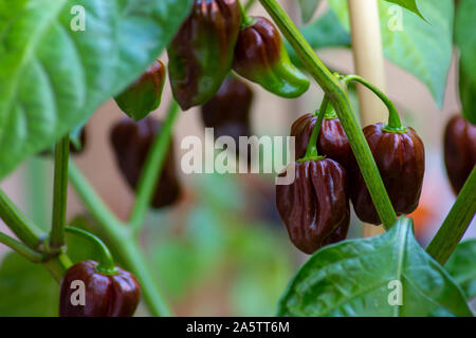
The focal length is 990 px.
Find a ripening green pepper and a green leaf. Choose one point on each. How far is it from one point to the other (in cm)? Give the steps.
Ripening green pepper: at (268, 59), depth: about 47.9 cm
Green leaf: at (372, 281), depth: about 46.4 cm
Offset in the image plane: about 11.7 cm
Depth offset = 47.9 - 46.4 = 1.5 cm
Straight-line distance = sqrt(offset in the image plane^2 + depth offset^2) = sqrt(11.7^2 + 1.5^2) = 11.8 cm
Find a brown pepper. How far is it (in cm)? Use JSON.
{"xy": [391, 171], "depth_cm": 48.6}
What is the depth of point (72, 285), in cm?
51.4
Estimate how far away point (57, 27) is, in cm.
39.3
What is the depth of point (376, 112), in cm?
53.1
